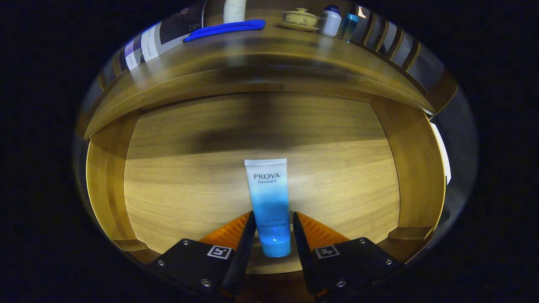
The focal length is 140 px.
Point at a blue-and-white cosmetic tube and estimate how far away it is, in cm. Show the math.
Location: (270, 198)
Opposite edges: (252, 209), (289, 207)
Apparent size = sqrt((289 - 252)**2 + (209 - 207)**2) = 37 px
Physical size ~ 3.4 cm
Distance = focal length * physical size / apparent size = 140 * 3.4 / 37 = 12.9 cm
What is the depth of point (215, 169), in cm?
15.0
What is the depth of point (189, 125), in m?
0.161
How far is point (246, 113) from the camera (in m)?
0.170
